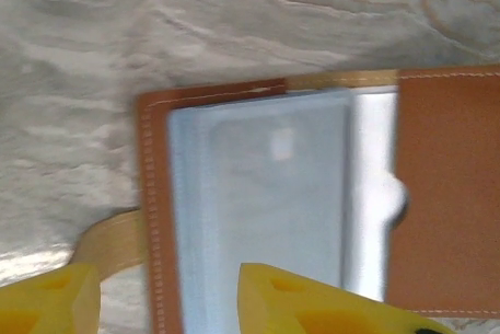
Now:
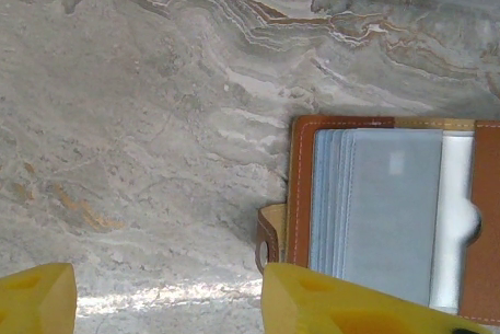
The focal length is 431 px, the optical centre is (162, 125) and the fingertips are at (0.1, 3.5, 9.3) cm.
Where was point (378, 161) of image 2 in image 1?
[253, 146]
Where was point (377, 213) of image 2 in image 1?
[257, 212]
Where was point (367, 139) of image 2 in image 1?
[232, 120]
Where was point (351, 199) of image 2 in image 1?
[219, 200]
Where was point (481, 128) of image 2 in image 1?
[407, 80]
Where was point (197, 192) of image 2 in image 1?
[9, 211]
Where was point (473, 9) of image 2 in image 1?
out of view
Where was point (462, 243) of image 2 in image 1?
[386, 226]
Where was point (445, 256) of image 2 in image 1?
[366, 245]
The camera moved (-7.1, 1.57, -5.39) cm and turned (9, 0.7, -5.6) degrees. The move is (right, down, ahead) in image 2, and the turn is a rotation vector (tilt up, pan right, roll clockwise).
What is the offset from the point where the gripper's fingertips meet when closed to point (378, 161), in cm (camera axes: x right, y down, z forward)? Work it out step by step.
Same point in image 1: (253, 146)
Lens distortion: small
Without the rotation = (253, 146) rotated by (-9, -0.7, 5.6) degrees = (244, 224)
Disparity in x = 244 - 378 = -134 px
Pixels from centre = 244 - 162 = 82 px
Depth = (focal length × move right - pixels from centre × move ahead) / disparity = (431 × (-7.1) - 82 × (-5.39)) / (-134) = (-3060.1 - (-441.98)) / (-134) = -2618.12 / (-134) = 19.5 cm
Right of the camera = (x - centre x) × depth / focal length = (378 - 162) × 19.5 / 431 = 9.8 cm
Down from the camera = (y - centre y) × depth / focal length = (161 - 125) × 19.5 / 431 = 1.6 cm
From the fingertips = (right, down, depth) - fingertips = (9.8, 1.6, 19.5) - (0.1, 3.5, 9.3) = (9.7, -1.9, 10.2) cm
Is that point where the fingertips would close? no
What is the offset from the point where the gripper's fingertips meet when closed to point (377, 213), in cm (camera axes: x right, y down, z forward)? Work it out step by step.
Same point in image 1: (257, 212)
Lens distortion: small
Without the rotation = (257, 212) rotated by (-9, -0.7, 5.6) degrees = (243, 294)
Disparity in x = 243 - 377 = -134 px
Pixels from centre = 243 - 162 = 81 px
Depth = (focal length × move right - pixels from centre × move ahead) / disparity = (431 × (-7.1) - 81 × (-5.39)) / (-134) = (-3060.1 - (-436.59)) / (-134) = -2623.51 / (-134) = 19.6 cm
Right of the camera = (x - centre x) × depth / focal length = (377 - 162) × 19.6 / 431 = 9.8 cm
Down from the camera = (y - centre y) × depth / focal length = (213 - 125) × 19.6 / 431 = 4.0 cm
From the fingertips = (right, down, depth) - fingertips = (9.8, 4.0, 19.6) - (0.1, 3.5, 9.3) = (9.7, 0.5, 10.3) cm
Is that point where the fingertips would close? no
